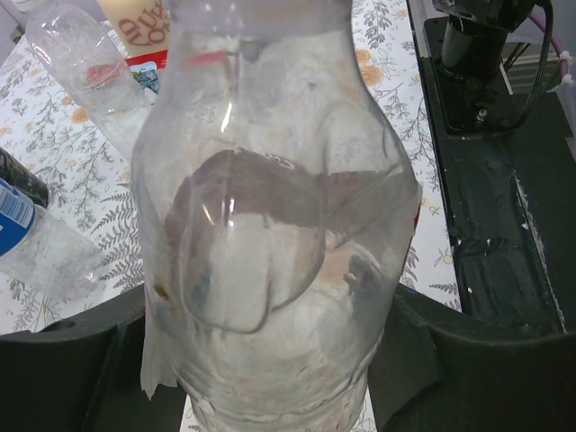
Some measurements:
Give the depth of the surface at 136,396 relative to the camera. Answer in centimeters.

8.0 centimeters

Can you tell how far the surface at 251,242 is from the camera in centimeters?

7.4 centimeters

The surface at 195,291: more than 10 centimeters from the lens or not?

no

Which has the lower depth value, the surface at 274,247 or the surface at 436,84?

the surface at 274,247

